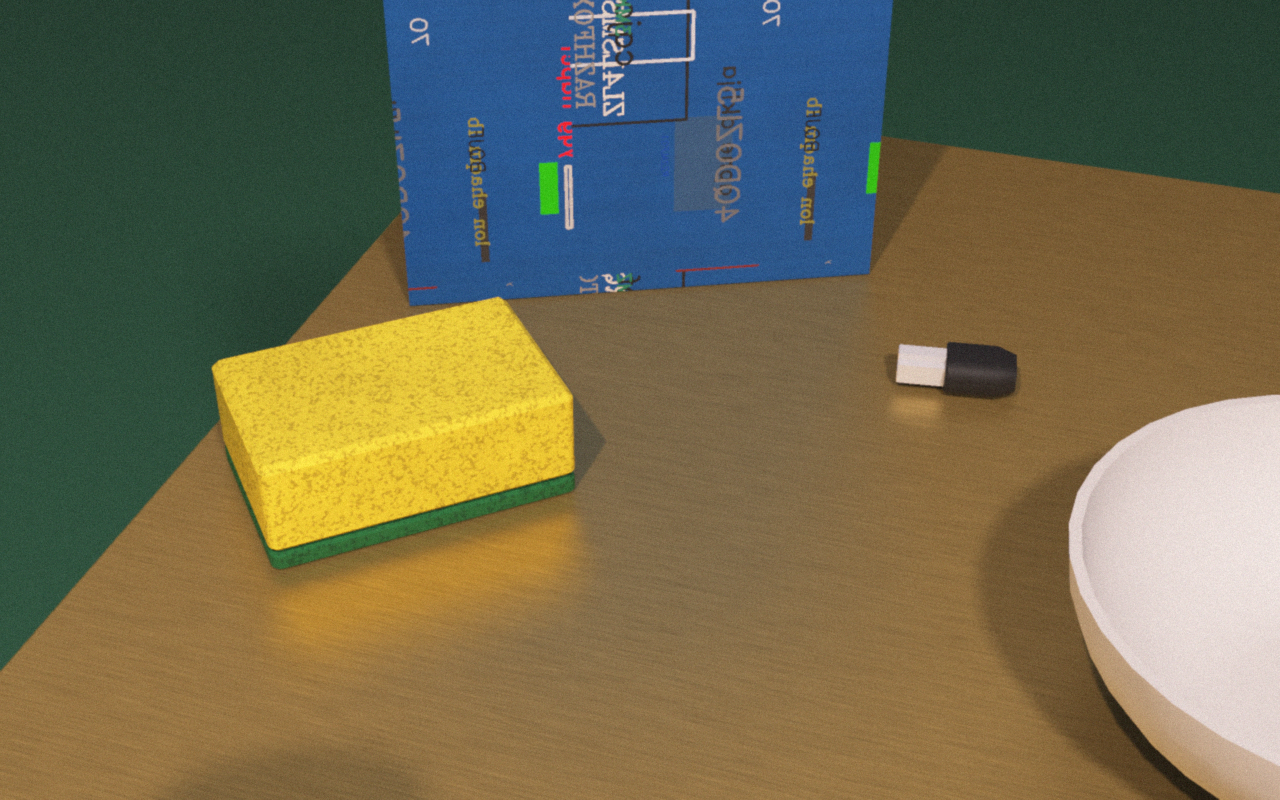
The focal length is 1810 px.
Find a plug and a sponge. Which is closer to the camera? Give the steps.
Plug: pixel (960, 368), depth: about 56.1 cm
Sponge: pixel (394, 430), depth: about 49.3 cm
Compare the depths: 49.3 < 56.1
Answer: sponge
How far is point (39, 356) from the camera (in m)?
1.737
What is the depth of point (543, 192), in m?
0.591
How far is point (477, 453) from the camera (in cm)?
50.5
